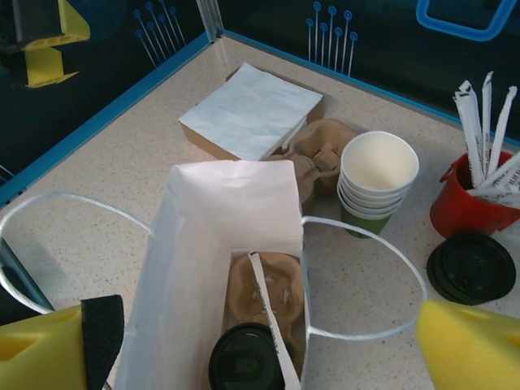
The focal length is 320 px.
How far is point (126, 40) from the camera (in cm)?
74.9
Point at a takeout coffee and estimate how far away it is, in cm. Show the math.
Position in the image: (246, 357)
Opposite edges: (211, 356), (277, 356)
Size in pixels = 277 − 211 = 66 px
Real size ≈ 6.9 cm
Depth = focal length × real size / size in pixels = 320 × 6.9 / 66 = 33.5 cm
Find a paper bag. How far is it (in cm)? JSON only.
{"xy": [219, 211], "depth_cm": 36.2}
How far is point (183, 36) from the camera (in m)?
0.86
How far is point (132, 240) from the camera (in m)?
0.57
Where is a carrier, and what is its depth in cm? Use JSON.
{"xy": [277, 288], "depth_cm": 47.0}
